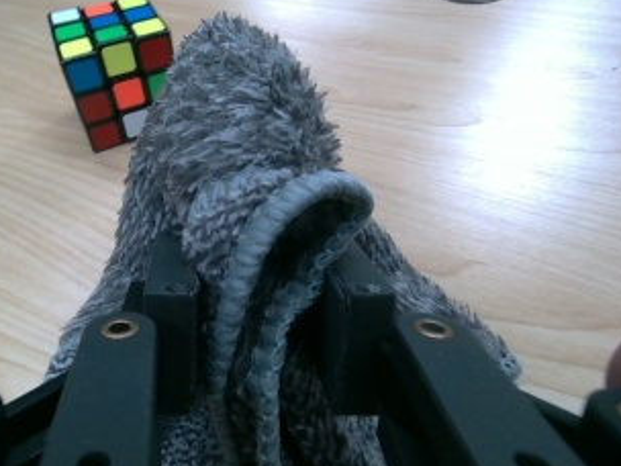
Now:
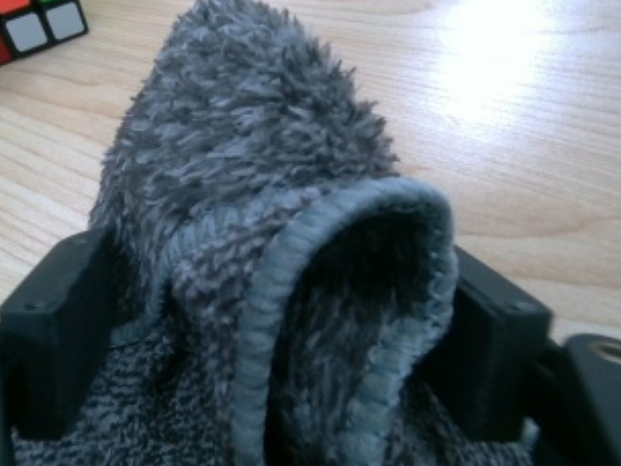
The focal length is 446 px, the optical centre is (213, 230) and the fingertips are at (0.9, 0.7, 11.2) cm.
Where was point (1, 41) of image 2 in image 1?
[115, 128]
